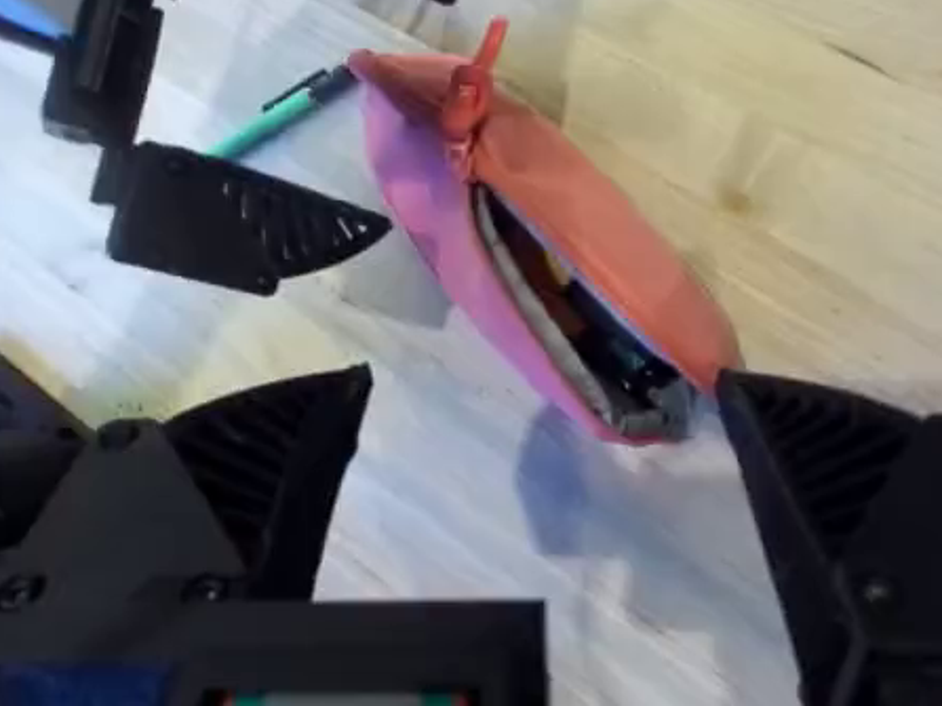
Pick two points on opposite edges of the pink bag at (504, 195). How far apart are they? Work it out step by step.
Physical size ≈ 20.1 cm
Edges: (400, 56), (684, 435)
Apparent size = √((684 − 400)² + (435 − 56)²) = 474 px
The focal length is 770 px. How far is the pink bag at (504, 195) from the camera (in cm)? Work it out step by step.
Depth = focal length × physical size / apparent size = 770 × 20.1 / 474 = 32.7 cm
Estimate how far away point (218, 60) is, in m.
0.445
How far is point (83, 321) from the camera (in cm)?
45.3
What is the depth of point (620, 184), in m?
0.379
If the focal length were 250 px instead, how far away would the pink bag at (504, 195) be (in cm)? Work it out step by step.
Depth = focal length × physical size / apparent size = 250 × 20.1 / 474 = 10.6 cm
